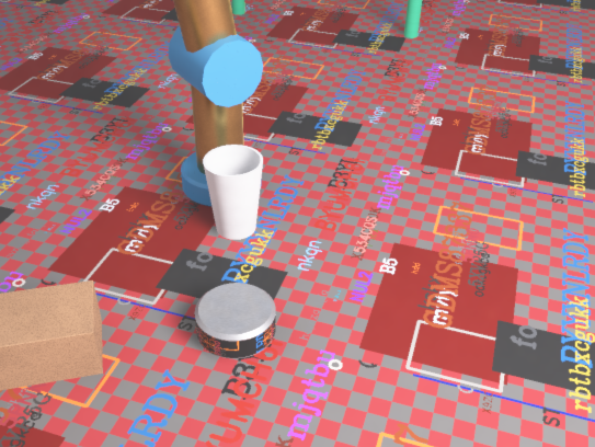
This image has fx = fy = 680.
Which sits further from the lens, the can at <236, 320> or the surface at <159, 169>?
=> the surface at <159, 169>
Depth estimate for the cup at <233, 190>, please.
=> approx. 80.6 centimeters
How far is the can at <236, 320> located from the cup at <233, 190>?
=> approx. 17.4 centimeters
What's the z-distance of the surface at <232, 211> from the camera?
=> approx. 83.0 centimeters
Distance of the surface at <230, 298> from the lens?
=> approx. 72.7 centimeters
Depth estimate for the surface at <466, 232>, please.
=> approx. 88.2 centimeters
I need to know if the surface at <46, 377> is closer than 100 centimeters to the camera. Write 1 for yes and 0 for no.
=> 1
